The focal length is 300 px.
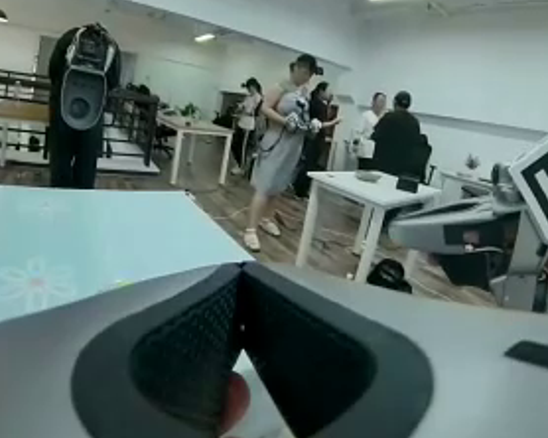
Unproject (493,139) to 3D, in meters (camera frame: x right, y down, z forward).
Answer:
(2.971, -0.861, 3.504)

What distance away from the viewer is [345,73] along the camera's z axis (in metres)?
4.819

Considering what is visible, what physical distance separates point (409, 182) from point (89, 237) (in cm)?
185.5

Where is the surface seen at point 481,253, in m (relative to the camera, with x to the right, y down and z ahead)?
(0.201, 0.044, 0.276)

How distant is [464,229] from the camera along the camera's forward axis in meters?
0.274

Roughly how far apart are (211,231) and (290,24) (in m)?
3.880

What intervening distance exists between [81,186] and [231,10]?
2.780m

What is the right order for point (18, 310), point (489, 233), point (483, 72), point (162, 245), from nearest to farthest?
point (489, 233) → point (18, 310) → point (162, 245) → point (483, 72)

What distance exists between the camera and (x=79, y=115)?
5.462ft

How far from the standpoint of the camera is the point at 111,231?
2.461 ft

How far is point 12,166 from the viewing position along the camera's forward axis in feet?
7.717

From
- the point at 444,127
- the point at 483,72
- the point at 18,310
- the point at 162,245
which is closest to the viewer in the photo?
the point at 18,310

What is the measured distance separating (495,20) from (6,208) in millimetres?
5169

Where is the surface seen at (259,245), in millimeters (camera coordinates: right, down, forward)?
(-116, 215, 2446)

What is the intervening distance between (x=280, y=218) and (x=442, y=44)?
3489mm

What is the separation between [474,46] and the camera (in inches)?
131.16

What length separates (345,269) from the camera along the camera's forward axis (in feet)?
7.866

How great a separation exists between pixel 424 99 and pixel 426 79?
0.983 ft

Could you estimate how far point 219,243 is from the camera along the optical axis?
0.853 m

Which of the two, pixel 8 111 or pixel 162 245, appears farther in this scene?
pixel 8 111

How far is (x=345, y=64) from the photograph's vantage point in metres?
4.461

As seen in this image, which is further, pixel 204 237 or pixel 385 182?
pixel 385 182
